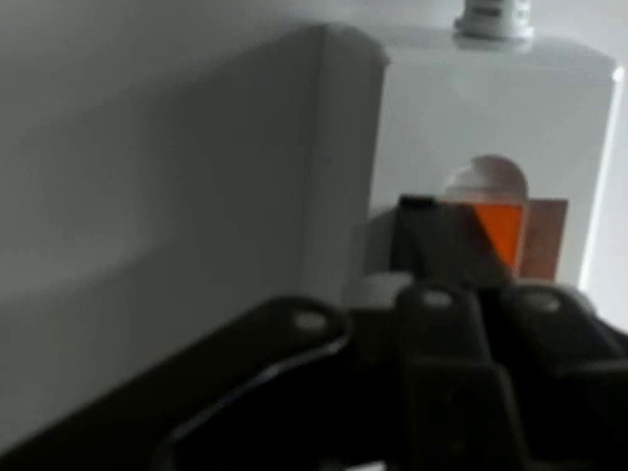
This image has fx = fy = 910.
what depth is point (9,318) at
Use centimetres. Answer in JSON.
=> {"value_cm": 20.3}
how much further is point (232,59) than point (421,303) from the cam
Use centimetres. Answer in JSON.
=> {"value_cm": 6.4}
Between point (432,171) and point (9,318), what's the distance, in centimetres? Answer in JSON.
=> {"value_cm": 10.0}
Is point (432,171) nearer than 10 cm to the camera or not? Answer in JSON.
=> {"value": false}
